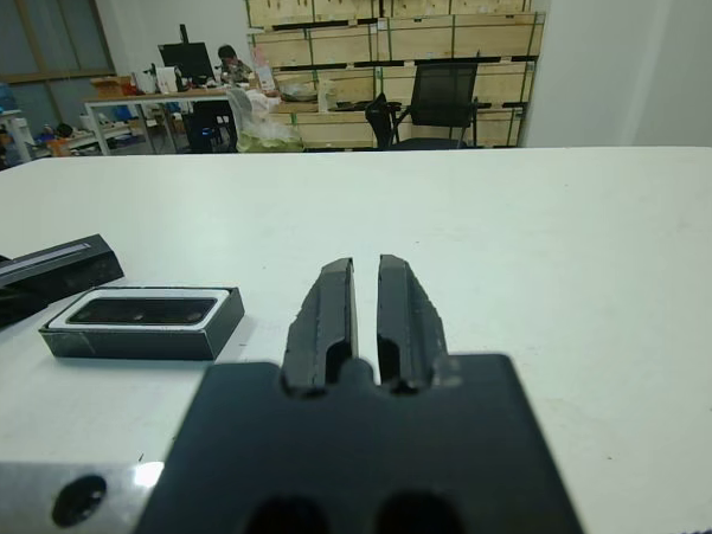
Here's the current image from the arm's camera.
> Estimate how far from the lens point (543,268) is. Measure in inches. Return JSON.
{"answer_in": 11.3}
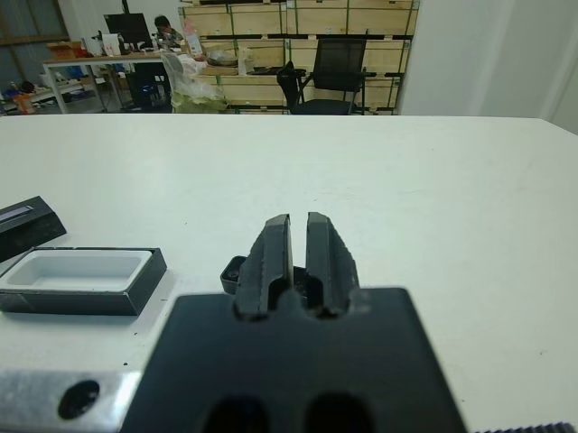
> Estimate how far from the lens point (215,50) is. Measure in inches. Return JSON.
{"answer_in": 96.8}
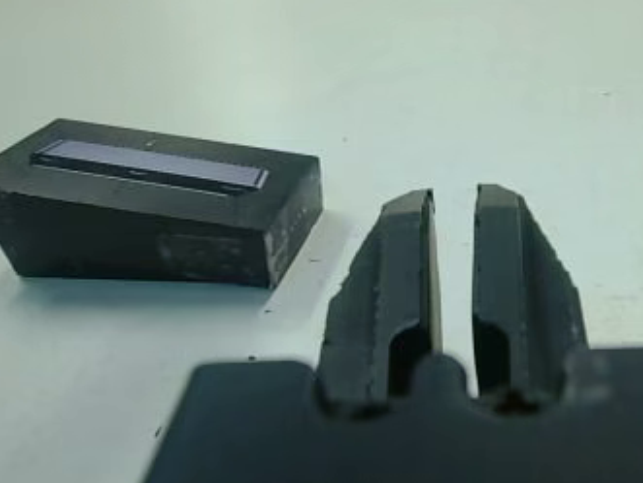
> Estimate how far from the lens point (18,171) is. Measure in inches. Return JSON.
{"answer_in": 9.5}
